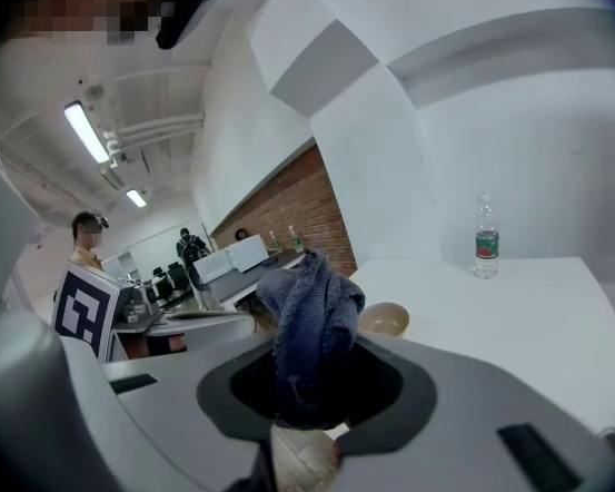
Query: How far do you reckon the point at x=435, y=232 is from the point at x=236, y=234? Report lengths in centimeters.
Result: 224.3 centimeters
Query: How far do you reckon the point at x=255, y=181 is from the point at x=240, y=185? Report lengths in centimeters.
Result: 34.6 centimeters
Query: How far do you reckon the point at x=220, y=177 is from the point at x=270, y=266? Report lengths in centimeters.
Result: 144.6 centimeters
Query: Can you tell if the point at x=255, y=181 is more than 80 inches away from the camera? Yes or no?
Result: No
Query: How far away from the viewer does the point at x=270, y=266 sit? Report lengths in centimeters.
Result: 132.6 centimeters
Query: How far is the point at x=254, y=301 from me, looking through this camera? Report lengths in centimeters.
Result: 260.9 centimeters
